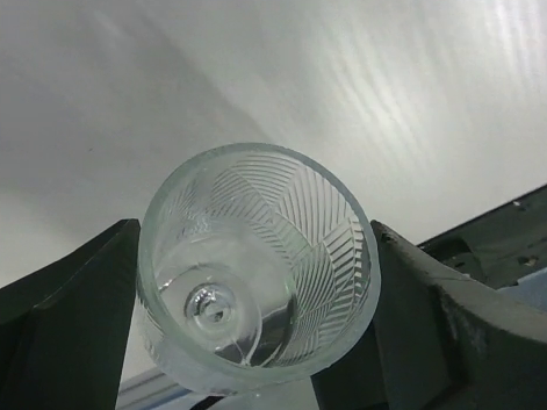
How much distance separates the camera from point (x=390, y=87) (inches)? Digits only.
6.5
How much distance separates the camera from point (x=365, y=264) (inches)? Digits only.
5.3
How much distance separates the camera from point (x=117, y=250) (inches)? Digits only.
4.7
